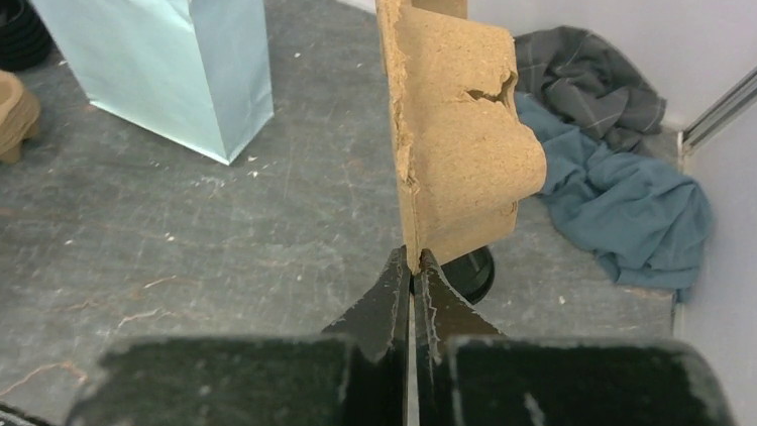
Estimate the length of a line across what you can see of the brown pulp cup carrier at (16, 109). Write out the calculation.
Physical size ≈ 10.2 cm
Endpoints: (16, 77), (16, 162)
Apparent size = 162 - 77 = 85 px
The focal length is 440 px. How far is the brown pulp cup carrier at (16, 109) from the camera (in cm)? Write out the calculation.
Depth = focal length · physical size / apparent size = 440 · 10.2 / 85 = 52.8 cm
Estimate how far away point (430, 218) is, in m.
0.126
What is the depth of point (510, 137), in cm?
14.1
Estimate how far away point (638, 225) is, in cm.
55.4
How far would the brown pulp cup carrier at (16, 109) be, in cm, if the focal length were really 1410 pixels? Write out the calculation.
Depth = focal length · physical size / apparent size = 1410 · 10.2 / 85 = 169.2 cm
